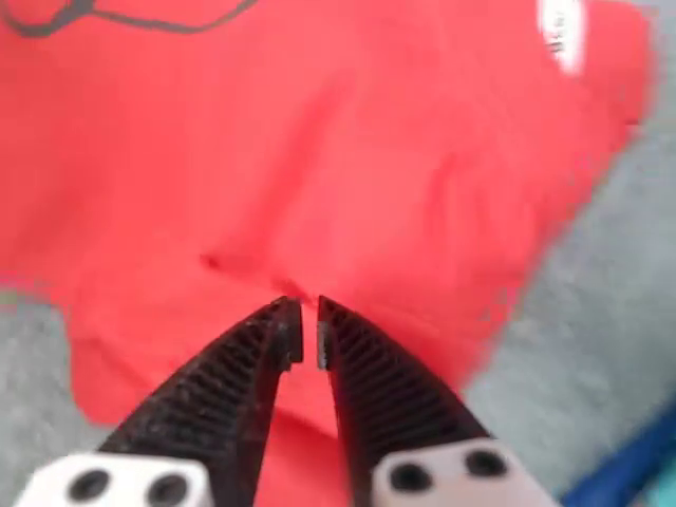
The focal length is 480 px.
<question>Please report the distance between the lens and the spot at (x=554, y=181). Report lengths in millimeters.</question>
<answer>The depth is 167 mm.</answer>
<question>Depth check: which is nearer the camera, the spot at (x=284, y=71) or the spot at (x=442, y=399)?</question>
<answer>The spot at (x=442, y=399).</answer>
<question>camera to the spot at (x=74, y=143) distance pls
Report lengths in millimeters.</question>
<answer>161 mm.</answer>
<question>Estimate the true distance between the spot at (x=74, y=143) and the spot at (x=284, y=71). Report lengths in millimeters.</question>
<answer>74 mm</answer>
<question>Find the distance between the spot at (x=211, y=179) and the spot at (x=220, y=29). Report lengths in millimeters.</question>
<answer>Somewhere around 48 mm.</answer>
<question>How far off is the spot at (x=211, y=179) from whoever took this picture in millimeters?</question>
<answer>Roughly 165 mm from the viewpoint.</answer>
<question>What's the distance to the spot at (x=220, y=29) from the camera position in millimeters?</question>
<answer>Maybe 156 mm.</answer>
